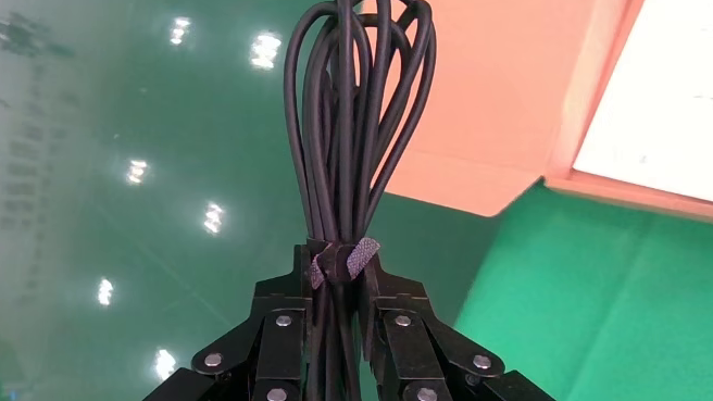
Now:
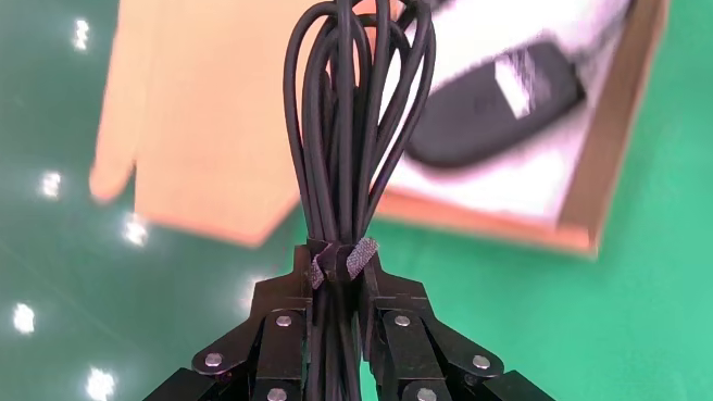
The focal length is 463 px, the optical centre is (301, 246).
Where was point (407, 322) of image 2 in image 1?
on the gripper
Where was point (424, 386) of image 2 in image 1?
on the gripper
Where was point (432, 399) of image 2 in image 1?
on the gripper
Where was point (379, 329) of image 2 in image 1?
on the gripper
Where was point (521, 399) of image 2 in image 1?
on the gripper
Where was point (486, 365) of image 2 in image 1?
on the gripper
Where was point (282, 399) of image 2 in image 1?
on the gripper
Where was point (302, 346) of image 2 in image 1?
on the gripper
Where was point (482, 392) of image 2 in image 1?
on the gripper
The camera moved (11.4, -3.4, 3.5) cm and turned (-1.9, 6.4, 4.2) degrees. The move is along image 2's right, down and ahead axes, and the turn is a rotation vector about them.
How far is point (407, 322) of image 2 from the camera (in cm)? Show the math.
In image 1: it moves with the camera, so can't triangulate
Depth: about 11.7 cm
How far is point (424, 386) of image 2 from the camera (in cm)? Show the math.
In image 1: it moves with the camera, so can't triangulate
Depth: about 9.5 cm
